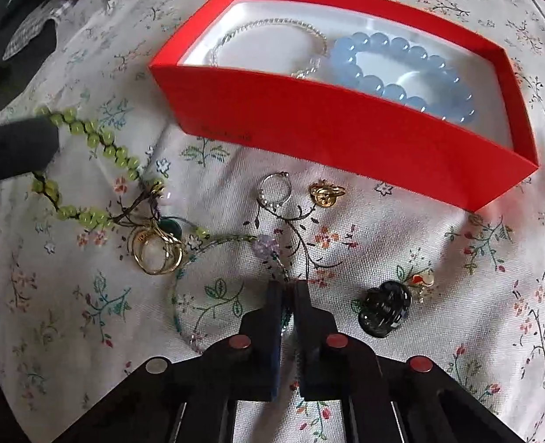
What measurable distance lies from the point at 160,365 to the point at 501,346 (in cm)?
15.5

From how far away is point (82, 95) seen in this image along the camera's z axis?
18.3cm

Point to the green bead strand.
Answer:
[110,150]

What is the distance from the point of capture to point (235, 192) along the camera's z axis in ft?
0.45

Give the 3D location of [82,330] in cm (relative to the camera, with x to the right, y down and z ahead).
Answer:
(-11.1, 6.2, 11.9)

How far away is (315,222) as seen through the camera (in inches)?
5.03

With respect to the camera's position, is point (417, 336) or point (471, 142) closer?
point (471, 142)

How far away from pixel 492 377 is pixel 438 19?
0.20 m

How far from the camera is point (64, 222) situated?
142mm

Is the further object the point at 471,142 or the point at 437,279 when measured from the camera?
the point at 437,279

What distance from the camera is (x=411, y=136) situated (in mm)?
92

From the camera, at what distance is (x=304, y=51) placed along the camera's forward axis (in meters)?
0.12

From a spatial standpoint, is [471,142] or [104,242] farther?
[104,242]

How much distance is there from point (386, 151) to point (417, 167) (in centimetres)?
1.7

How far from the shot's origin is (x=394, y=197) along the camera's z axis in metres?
0.13

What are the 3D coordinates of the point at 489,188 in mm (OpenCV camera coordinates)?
(102, -15, 97)

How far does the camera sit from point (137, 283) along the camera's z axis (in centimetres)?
12.9

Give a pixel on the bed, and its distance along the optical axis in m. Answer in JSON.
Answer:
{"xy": [507, 327], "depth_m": 0.094}

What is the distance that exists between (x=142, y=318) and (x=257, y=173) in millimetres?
97
